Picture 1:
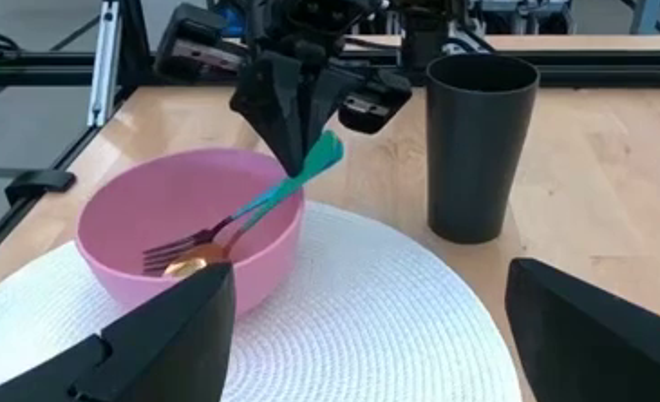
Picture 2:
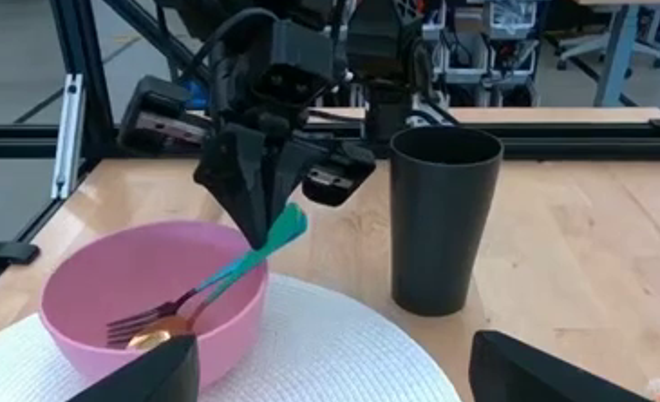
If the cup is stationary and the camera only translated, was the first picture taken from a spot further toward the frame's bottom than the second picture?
yes
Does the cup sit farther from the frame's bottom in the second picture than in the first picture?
no
